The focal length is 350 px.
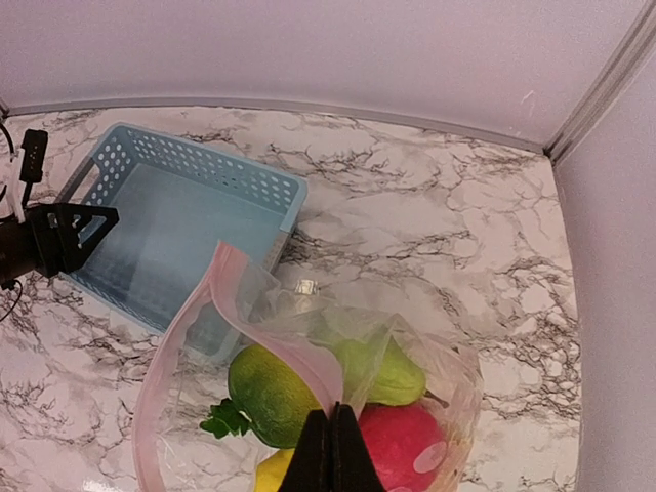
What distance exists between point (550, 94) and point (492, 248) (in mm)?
276

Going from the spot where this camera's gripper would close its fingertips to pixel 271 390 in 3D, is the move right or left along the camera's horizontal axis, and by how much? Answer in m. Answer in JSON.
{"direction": "left", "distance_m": 0.030}

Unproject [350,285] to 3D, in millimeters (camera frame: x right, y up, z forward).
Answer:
(35, -50, 415)

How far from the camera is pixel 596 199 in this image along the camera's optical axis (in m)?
0.432

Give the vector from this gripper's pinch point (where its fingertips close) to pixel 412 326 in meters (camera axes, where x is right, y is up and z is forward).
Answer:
(0.105, -0.046, 0.301)

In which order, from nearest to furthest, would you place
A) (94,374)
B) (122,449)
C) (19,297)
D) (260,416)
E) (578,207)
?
1. (260,416)
2. (122,449)
3. (94,374)
4. (19,297)
5. (578,207)

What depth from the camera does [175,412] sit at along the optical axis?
0.341 m

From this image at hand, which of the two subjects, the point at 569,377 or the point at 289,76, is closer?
the point at 569,377

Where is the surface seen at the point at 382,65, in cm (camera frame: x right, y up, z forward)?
(9.2, 26.1, 46.9)

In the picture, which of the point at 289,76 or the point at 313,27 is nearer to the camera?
the point at 313,27

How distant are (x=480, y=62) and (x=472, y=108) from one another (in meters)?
0.095

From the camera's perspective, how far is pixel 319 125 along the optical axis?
0.518 metres

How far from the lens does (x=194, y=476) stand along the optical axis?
31.4cm

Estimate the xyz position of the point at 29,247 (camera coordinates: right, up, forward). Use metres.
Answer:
(-0.281, -0.004, 0.261)

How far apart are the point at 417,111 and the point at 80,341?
1.981 ft

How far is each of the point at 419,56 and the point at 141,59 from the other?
1.452 ft

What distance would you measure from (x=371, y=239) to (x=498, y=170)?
247 millimetres

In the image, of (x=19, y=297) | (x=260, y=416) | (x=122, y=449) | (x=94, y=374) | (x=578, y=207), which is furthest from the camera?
(x=578, y=207)

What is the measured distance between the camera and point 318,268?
42.3 cm

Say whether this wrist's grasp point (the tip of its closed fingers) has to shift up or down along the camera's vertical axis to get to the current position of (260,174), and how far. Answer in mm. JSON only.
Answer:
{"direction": "up", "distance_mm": 128}

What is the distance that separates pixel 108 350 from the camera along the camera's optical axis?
36.7 centimetres

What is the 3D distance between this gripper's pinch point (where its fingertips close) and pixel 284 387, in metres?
0.096

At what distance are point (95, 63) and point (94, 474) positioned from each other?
2.085ft

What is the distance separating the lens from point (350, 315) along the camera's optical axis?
0.382 meters

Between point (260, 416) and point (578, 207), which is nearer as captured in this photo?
point (260, 416)

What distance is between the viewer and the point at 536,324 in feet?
1.307

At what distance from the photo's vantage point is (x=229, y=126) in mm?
513
